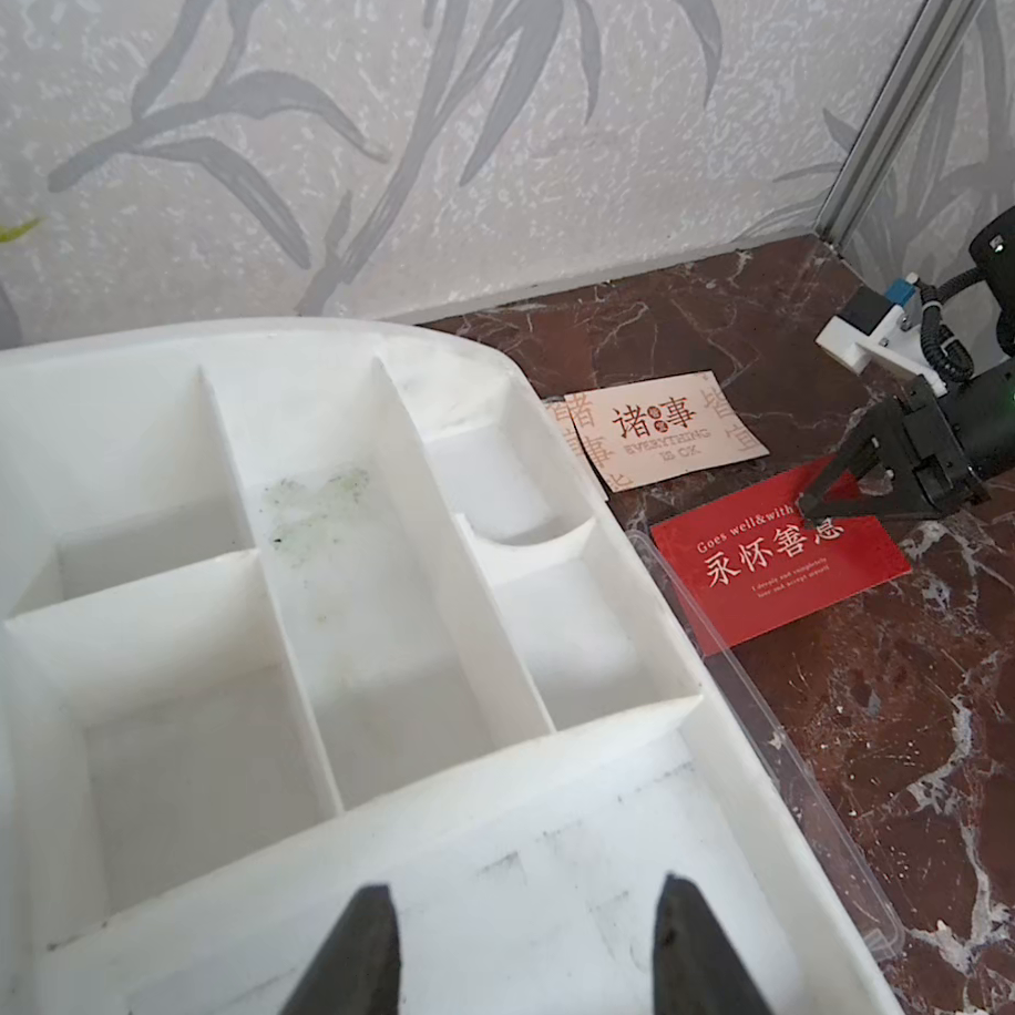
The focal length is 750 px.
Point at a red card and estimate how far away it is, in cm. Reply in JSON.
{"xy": [762, 567], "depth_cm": 52.9}
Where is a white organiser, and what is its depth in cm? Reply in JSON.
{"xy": [319, 655], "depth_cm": 21.9}
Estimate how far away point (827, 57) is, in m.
0.70
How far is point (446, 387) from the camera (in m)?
0.26
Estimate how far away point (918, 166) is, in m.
0.78
